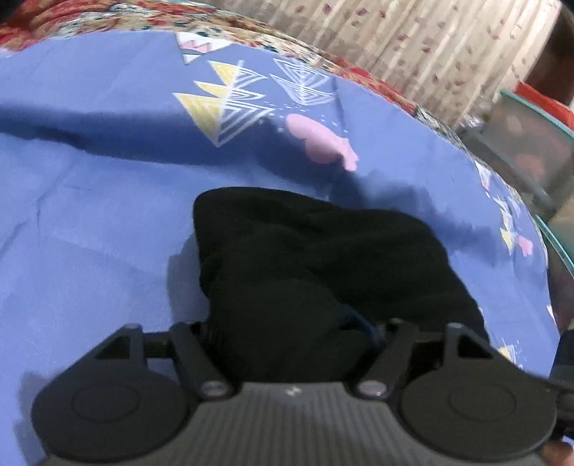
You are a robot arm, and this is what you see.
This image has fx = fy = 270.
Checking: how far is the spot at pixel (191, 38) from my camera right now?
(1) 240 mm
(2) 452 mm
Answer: 1
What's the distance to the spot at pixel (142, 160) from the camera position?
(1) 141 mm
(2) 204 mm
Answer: 2
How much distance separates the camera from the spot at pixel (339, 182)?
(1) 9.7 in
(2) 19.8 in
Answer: 1
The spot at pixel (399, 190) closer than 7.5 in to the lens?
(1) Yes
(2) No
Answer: 2
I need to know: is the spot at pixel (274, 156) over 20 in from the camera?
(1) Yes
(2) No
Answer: 2
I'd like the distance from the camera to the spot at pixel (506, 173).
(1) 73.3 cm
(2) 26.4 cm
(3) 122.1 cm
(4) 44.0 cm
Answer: 1
